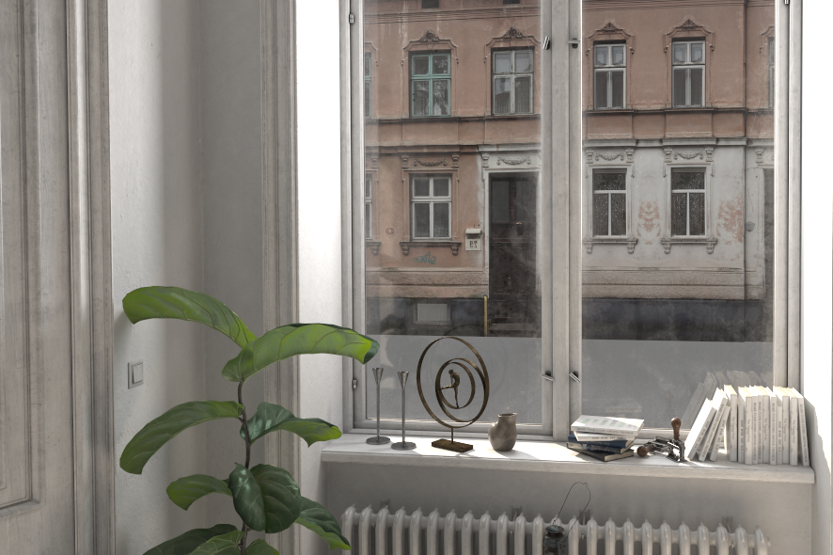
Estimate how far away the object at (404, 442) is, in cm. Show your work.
Endpoints: (407, 371), (400, 450)
Physical span ≈ 30.7 cm
Span in pixels = √((407 - 400)² + (450 - 371)²) = 79 px
Focal length ≈ 830 px
Distance = focal length · physical span / span in pixels = 830 · 30.7 / 79 = 322.5 cm
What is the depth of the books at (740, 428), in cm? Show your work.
Endpoints: (741, 397), (741, 463)
Physical span ≈ 24.1 cm
Span in pixels = 463 - 397 = 66 px
Distance = focal length · physical span / span in pixels = 830 · 24.1 / 66 = 303.1 cm
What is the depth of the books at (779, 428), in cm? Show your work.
Endpoints: (779, 396), (779, 464)
Physical span ≈ 24.8 cm
Span in pixels = 464 - 396 = 68 px
Distance = focal length · physical span / span in pixels = 830 · 24.8 / 68 = 302.7 cm
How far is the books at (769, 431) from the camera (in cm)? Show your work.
Endpoints: (769, 388), (769, 464)
Physical span ≈ 27.5 cm
Span in pixels = 464 - 388 = 76 px
Distance = focal length · physical span / span in pixels = 830 · 27.5 / 76 = 300.3 cm
